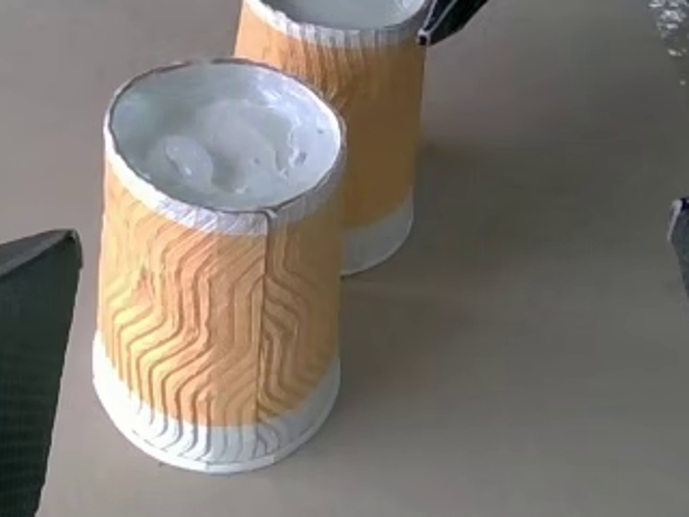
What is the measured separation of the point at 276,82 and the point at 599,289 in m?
0.138

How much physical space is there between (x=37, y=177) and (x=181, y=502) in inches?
5.10

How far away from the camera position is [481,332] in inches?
10.48

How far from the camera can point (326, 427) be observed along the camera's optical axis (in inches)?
9.39

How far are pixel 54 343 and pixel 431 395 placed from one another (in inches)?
6.72

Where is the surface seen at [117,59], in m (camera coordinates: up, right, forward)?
(0.081, -0.092, 0.337)

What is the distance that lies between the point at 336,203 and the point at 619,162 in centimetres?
17.6

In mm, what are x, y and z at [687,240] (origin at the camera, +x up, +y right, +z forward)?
(2, 38, 98)

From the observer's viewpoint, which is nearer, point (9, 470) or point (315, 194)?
point (9, 470)

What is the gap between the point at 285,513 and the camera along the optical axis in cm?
22.0

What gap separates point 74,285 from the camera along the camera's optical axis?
9.7cm

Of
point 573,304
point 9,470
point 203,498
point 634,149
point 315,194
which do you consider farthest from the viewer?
point 634,149

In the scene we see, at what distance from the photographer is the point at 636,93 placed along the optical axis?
36.1 cm

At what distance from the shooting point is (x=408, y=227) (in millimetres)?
287

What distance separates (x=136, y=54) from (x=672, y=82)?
0.227 meters

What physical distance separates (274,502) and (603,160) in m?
0.187

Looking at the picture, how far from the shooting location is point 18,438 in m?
0.080

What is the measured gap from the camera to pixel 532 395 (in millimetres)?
253

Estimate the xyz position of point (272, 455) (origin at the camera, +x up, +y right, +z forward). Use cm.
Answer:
(-5.1, -1.9, 22.6)

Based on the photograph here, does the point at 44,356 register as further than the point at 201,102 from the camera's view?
No

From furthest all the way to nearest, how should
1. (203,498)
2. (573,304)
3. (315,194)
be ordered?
(573,304), (203,498), (315,194)

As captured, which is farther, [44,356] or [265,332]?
[265,332]

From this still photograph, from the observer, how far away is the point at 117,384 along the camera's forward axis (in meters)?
0.220
